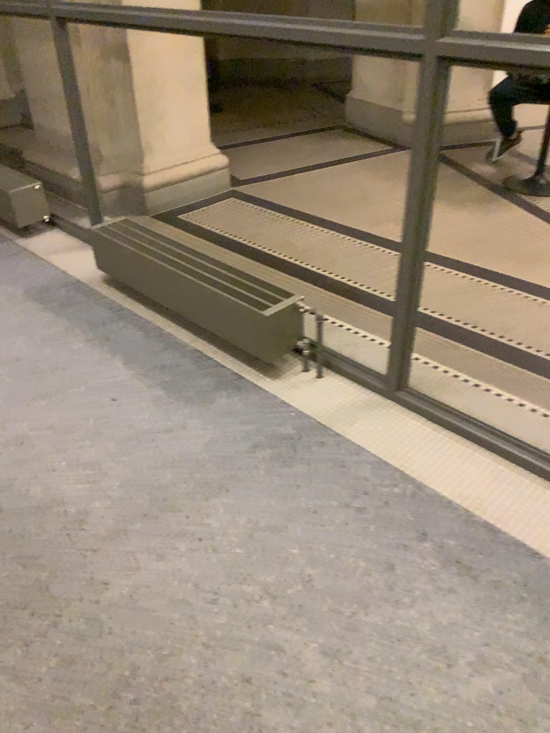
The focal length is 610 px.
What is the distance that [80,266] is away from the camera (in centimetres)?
318

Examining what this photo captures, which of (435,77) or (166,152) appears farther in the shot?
(166,152)

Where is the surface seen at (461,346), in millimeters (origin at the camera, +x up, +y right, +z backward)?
(49, 760, -2461)

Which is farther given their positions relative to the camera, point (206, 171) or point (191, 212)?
point (206, 171)

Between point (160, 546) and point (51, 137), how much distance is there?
3593mm

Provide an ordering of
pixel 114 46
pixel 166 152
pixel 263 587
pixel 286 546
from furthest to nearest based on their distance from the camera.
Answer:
pixel 166 152 → pixel 114 46 → pixel 286 546 → pixel 263 587

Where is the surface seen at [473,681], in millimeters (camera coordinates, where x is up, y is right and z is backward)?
(-714, 440, -1343)

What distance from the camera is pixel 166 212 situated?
12.5 feet

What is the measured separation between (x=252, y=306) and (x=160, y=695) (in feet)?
4.28

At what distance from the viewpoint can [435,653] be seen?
4.59 feet

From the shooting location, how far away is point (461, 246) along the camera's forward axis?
3320 mm

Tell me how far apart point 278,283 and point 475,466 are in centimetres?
149

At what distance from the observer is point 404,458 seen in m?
1.94

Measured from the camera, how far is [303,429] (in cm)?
206

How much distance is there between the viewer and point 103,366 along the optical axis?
2.40 metres

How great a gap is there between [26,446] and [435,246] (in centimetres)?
230

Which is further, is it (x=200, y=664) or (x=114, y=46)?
(x=114, y=46)

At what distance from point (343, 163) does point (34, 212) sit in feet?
7.76

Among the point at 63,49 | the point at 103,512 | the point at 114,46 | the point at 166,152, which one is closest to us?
the point at 103,512

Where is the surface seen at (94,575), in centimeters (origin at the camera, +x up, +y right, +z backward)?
(-57, -47, -159)

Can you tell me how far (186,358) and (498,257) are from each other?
5.90 ft

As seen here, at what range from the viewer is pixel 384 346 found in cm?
252

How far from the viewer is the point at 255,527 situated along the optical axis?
1.72 m
